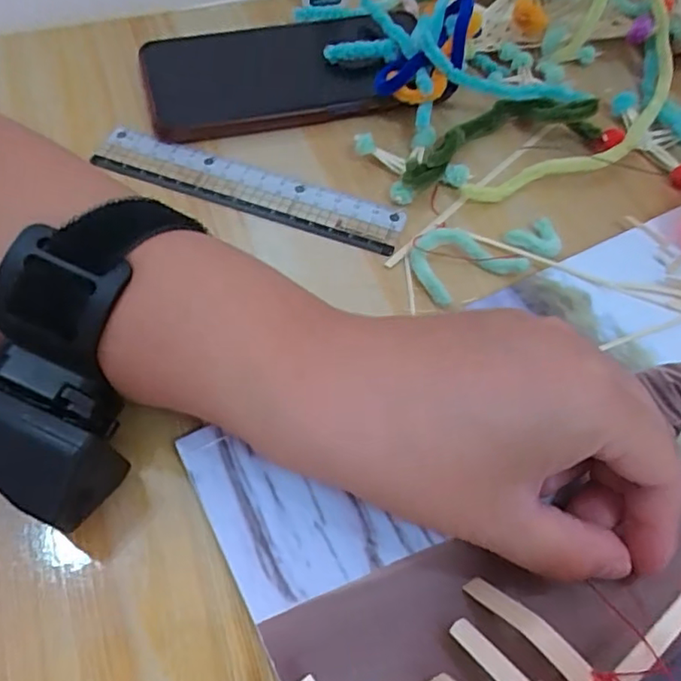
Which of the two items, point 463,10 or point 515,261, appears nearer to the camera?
point 515,261

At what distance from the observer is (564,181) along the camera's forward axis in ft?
0.988

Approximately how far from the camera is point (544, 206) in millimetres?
300

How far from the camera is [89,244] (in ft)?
0.586

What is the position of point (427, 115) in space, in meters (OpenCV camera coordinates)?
(0.045, -0.117, 0.303)

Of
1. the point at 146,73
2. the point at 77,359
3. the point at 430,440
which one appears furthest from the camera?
the point at 146,73

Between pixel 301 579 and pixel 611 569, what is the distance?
0.100 meters

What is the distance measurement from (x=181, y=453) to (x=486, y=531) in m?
0.108

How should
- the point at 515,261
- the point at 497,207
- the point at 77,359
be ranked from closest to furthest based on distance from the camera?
1. the point at 77,359
2. the point at 515,261
3. the point at 497,207

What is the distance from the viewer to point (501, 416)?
15.9 cm

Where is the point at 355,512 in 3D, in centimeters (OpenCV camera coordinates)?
(0.5, 6.0, 20.4)

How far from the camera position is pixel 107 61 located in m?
0.330

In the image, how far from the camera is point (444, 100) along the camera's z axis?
330mm

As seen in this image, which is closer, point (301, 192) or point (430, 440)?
point (430, 440)

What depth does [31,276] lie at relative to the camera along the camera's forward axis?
17.3cm

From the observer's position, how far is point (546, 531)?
0.172 m

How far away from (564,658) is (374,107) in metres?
0.268

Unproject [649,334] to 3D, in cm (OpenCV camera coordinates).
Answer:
(13.2, -0.3, 24.8)

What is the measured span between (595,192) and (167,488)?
25.4 cm

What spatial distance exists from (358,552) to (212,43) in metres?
0.295

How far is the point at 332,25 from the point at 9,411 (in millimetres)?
295

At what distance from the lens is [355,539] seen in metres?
0.199

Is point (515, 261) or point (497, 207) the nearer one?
point (515, 261)
